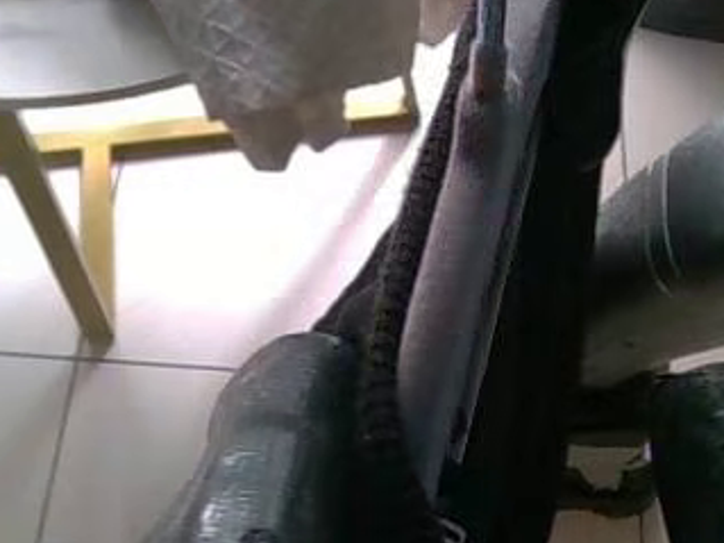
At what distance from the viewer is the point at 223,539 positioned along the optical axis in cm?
6.4

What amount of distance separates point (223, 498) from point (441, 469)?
0.090 feet

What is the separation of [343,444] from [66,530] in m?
0.85

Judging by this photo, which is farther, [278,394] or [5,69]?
[5,69]

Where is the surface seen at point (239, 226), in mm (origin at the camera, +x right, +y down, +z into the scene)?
(-131, -47, 988)

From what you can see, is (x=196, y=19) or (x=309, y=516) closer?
(x=309, y=516)

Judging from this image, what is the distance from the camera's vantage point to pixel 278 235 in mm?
982

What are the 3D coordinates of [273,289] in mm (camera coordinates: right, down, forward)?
(-92, 20, 955)

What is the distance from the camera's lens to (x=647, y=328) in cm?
37.1

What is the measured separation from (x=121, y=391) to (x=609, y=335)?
0.63m

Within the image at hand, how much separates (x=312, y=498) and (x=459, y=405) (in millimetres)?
26

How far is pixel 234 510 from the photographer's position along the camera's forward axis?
0.220ft

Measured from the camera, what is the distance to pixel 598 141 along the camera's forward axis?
15.7 centimetres

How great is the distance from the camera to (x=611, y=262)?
0.36 m

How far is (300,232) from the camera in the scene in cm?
98.2

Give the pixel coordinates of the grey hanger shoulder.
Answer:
(468, 253)

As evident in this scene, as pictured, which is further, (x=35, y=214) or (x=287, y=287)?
(x=287, y=287)

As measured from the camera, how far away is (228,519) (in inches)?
2.60
